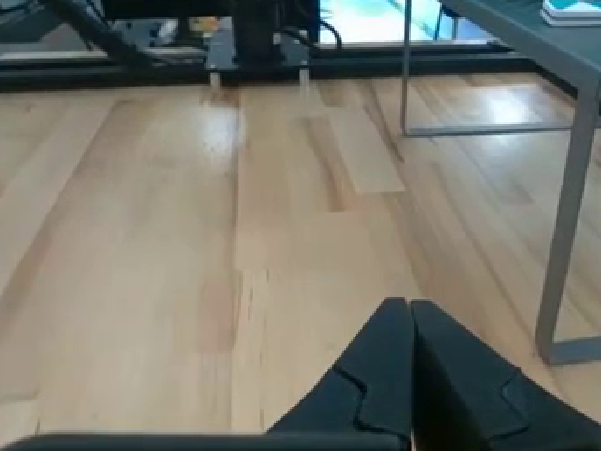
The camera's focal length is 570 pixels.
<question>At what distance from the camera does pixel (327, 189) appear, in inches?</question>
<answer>18.0 in.</answer>
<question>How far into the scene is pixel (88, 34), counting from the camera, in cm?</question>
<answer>67.0 cm.</answer>
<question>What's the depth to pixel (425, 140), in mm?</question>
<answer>539 mm.</answer>
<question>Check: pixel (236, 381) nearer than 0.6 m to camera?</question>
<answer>Yes.</answer>
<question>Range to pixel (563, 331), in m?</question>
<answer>0.304 m.</answer>
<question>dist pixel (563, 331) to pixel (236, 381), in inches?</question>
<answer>7.1 in.</answer>
